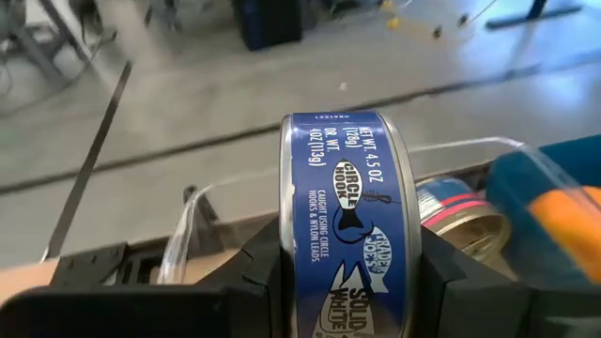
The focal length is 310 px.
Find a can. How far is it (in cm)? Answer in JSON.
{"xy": [349, 210], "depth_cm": 7.6}
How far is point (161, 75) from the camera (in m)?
2.34
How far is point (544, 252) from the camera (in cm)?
19.3
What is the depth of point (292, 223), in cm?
7.6
